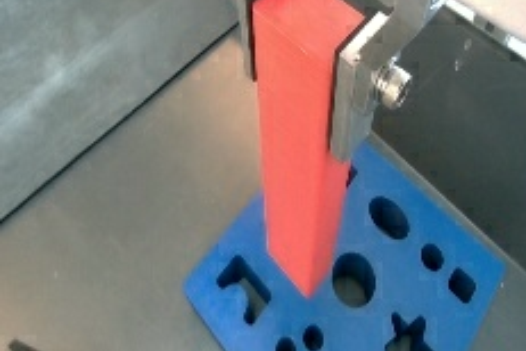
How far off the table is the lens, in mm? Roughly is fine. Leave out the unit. 382
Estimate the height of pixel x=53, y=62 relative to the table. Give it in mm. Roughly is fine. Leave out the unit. 64
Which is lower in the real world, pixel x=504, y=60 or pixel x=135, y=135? pixel x=135, y=135
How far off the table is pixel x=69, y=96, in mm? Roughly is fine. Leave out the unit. 38
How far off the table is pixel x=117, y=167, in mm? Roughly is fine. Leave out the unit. 0
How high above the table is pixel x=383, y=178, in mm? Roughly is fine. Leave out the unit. 48
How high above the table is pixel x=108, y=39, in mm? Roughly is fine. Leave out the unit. 55
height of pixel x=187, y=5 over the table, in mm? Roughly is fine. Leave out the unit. 41
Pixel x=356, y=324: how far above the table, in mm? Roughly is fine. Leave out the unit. 49
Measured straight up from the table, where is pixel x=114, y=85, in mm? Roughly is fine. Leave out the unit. 25
